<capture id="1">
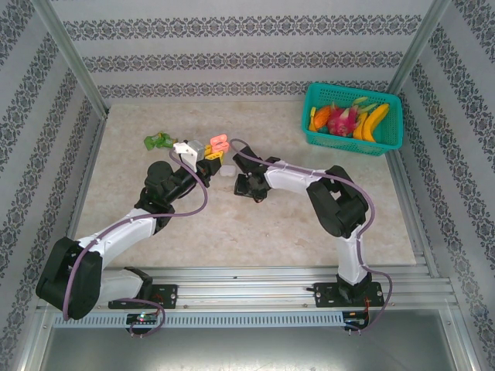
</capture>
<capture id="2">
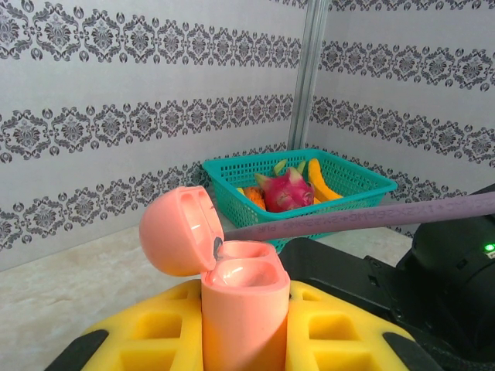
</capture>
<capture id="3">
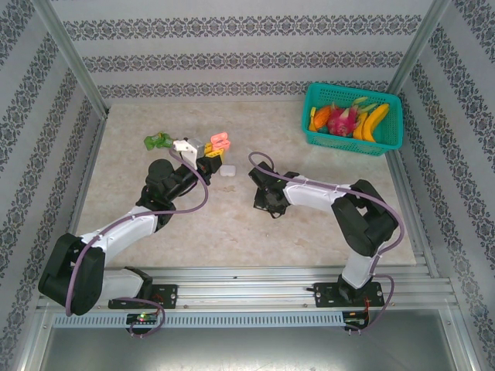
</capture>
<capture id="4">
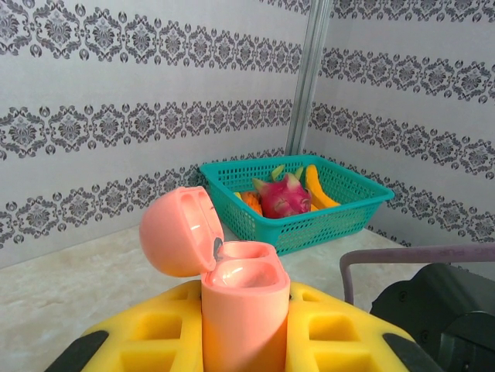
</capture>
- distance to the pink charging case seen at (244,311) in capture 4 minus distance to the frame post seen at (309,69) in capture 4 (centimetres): -71
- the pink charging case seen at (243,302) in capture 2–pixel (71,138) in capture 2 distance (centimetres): 49
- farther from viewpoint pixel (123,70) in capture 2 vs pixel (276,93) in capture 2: pixel (276,93) in capture 2
